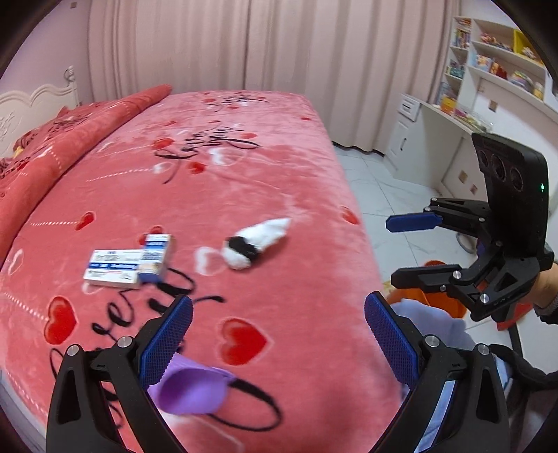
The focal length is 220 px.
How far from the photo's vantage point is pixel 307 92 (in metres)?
1.44

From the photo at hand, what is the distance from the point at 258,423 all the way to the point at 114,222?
405 millimetres

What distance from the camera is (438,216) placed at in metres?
0.17

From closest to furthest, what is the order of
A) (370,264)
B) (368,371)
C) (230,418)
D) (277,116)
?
1. (230,418)
2. (368,371)
3. (370,264)
4. (277,116)

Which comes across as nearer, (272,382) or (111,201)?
(272,382)

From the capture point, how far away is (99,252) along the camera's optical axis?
26.0 centimetres

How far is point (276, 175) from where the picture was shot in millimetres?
450

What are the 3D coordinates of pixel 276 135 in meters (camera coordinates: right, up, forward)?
(-0.003, 0.329, 0.615)

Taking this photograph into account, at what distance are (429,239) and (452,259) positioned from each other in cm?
21.7

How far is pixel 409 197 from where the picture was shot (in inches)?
55.97

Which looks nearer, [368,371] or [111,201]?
[368,371]

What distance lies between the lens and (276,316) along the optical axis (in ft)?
0.80

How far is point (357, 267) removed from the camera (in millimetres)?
316

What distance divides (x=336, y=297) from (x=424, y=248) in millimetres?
1145

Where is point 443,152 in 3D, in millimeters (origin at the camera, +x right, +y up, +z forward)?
(1426, 749, 1311)

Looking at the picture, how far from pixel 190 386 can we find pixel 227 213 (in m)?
0.27

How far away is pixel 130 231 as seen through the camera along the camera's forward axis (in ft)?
1.04

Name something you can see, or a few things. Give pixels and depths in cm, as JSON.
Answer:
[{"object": "crumpled white-and-black wad", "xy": [256, 240], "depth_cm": 27.5}]
